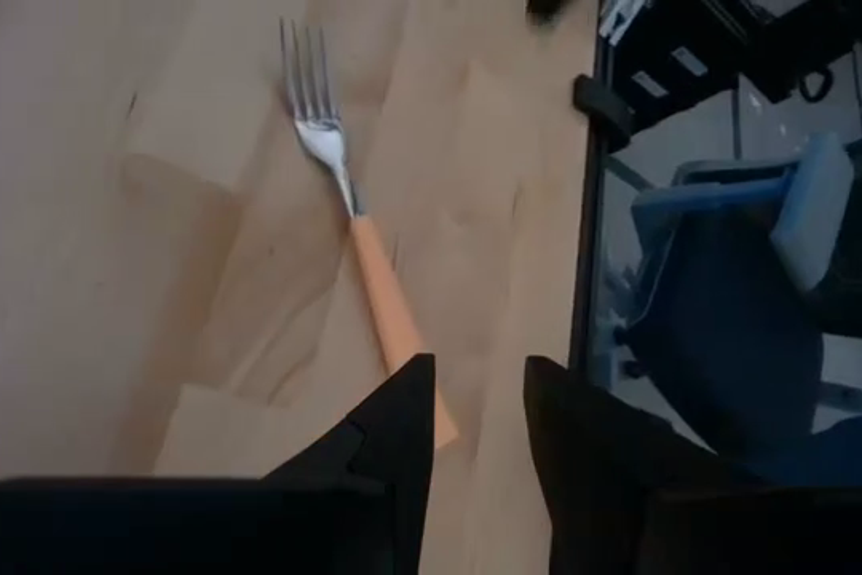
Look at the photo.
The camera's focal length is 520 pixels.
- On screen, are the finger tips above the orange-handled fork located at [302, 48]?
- No.
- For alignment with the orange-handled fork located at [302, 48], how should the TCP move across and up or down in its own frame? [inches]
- It's 3.0 in to the left and 3.2 in up in the gripper's frame.
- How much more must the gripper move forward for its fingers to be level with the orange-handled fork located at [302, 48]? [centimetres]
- Roughly 17.4 cm ahead of the tips.
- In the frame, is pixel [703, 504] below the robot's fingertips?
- Yes.
